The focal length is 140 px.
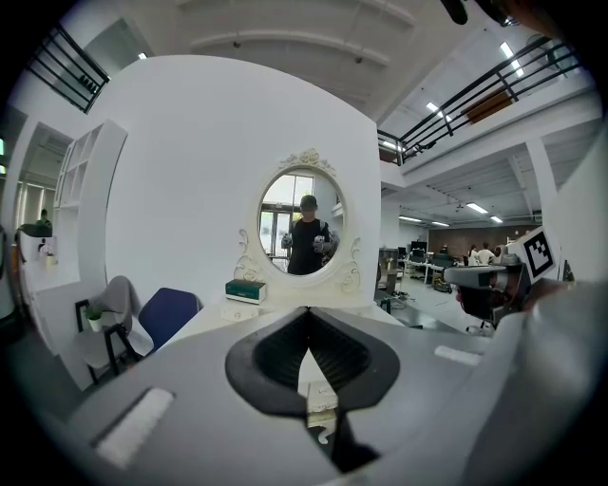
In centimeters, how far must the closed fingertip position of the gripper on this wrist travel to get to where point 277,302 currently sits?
60.0

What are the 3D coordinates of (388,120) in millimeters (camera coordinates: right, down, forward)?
(2550, -3780, 3291)

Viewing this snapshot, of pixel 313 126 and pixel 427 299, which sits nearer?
pixel 313 126

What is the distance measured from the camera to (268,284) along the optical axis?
658 millimetres

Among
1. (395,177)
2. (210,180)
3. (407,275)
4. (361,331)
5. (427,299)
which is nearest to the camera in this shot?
(361,331)

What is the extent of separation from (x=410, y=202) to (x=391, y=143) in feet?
6.395

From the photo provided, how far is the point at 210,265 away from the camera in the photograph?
0.628m

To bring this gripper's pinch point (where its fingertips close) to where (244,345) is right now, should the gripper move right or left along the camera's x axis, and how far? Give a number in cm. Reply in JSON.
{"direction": "left", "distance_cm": 3.4}

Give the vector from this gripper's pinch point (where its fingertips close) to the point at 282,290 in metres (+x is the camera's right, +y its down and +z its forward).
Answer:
(-0.122, 0.190, 0.560)

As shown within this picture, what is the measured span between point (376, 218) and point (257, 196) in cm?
65.3

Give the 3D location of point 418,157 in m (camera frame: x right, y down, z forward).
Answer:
(2.073, -1.556, 2.011)

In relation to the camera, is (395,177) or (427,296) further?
(427,296)

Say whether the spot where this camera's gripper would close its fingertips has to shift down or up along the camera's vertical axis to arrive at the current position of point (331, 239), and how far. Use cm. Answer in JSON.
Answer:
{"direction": "up", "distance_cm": 6.1}

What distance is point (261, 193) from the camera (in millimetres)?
640

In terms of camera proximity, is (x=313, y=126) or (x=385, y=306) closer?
(x=313, y=126)

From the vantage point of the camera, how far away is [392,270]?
3.649 metres

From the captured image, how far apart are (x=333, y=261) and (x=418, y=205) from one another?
476.1 centimetres

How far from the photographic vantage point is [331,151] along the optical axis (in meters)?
0.696

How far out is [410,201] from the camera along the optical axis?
11.780 ft

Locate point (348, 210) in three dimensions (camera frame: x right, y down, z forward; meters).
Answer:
(0.219, -0.161, 0.718)

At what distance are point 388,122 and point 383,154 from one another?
7.325ft

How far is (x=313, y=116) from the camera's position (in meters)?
0.679

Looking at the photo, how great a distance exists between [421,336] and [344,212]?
717 mm

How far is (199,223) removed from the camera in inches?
24.18

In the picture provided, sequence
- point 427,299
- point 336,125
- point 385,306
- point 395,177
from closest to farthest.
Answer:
point 336,125 → point 385,306 → point 395,177 → point 427,299

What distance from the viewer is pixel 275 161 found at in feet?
2.123

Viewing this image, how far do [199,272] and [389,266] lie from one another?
4.172 metres
